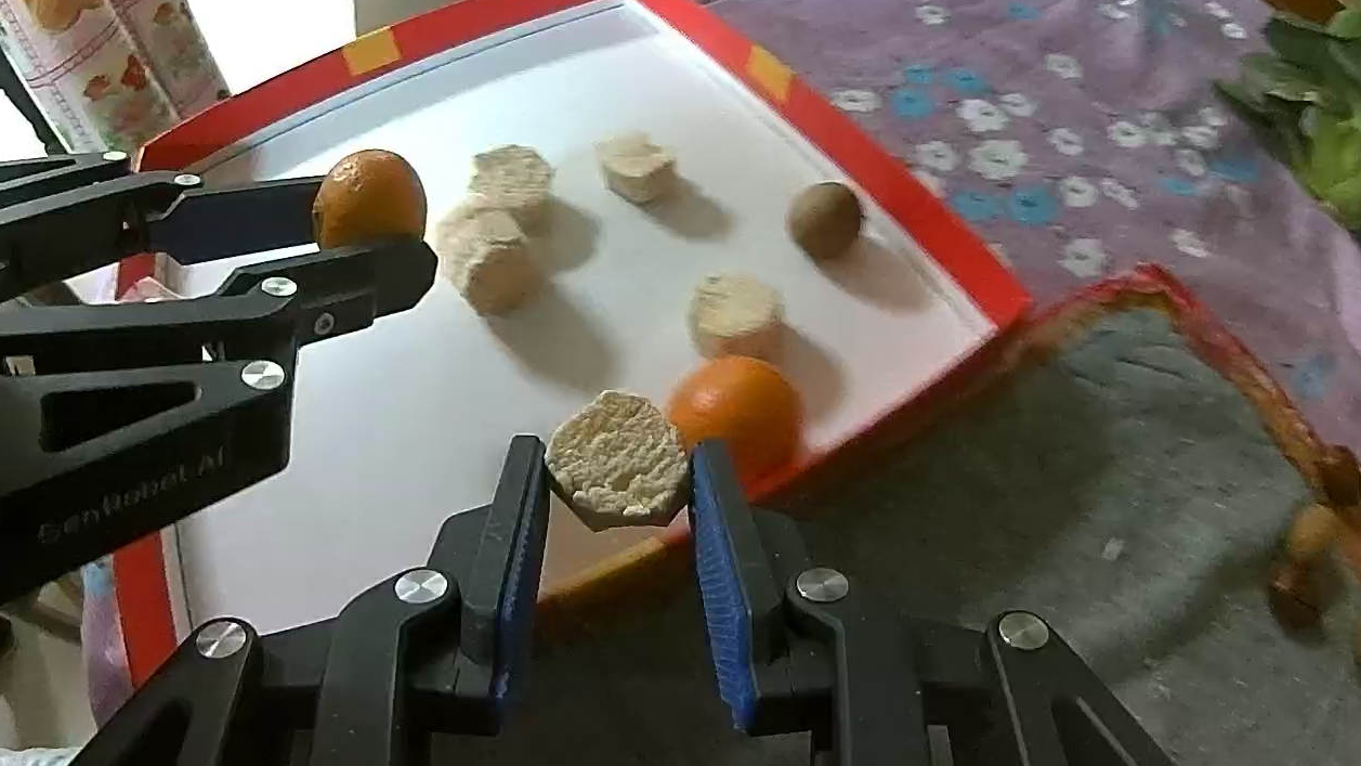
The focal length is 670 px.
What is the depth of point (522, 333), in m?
0.199
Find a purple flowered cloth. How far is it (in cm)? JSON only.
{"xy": [1065, 118], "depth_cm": 25.3}
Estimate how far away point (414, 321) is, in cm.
20.5
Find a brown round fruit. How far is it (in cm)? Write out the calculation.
Pixel: (825, 217)
Edges: (799, 192), (851, 244)
Size in the image = sqrt((851 - 799)^2 + (244 - 192)^2) = 74 px
True size: about 2.3 cm
Distance from the camera = focal length * true size / size in the image = 670 * 2.3 / 74 = 20.8 cm
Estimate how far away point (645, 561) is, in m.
0.133
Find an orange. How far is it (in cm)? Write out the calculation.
Pixel: (741, 402)
Edges: (681, 382), (799, 443)
Size in the image = sqrt((799 - 681)^2 + (443 - 382)^2) = 133 px
True size: about 3.1 cm
Distance from the camera = focal length * true size / size in the image = 670 * 3.1 / 133 = 15.6 cm
